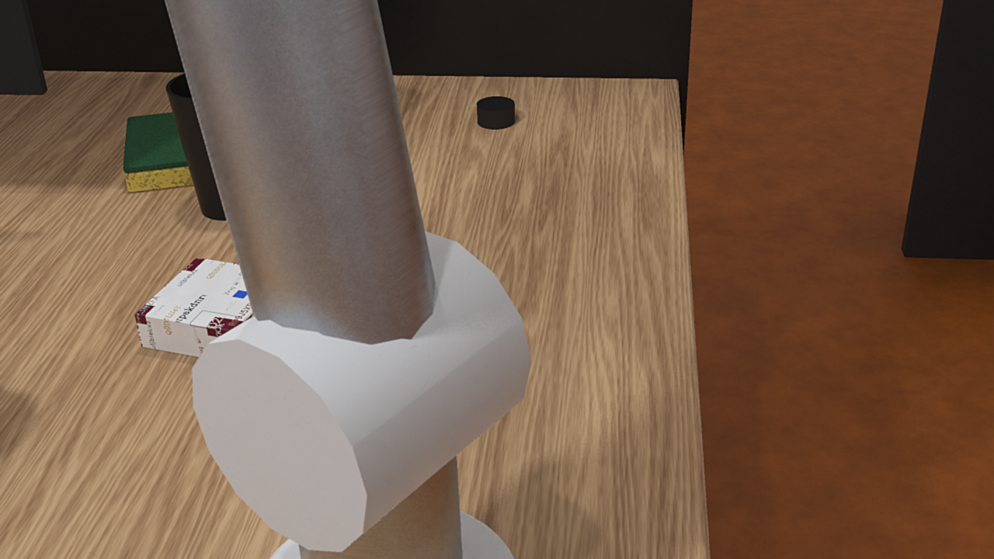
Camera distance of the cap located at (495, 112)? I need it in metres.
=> 1.109 m
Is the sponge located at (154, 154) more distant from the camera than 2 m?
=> no
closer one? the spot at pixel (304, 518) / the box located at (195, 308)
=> the spot at pixel (304, 518)
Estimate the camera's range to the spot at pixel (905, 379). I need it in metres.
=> 2.072 m
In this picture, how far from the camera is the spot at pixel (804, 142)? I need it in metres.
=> 2.923 m
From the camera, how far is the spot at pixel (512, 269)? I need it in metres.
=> 0.894 m
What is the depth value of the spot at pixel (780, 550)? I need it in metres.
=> 1.722 m
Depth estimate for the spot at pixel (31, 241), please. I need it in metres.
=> 0.954 m
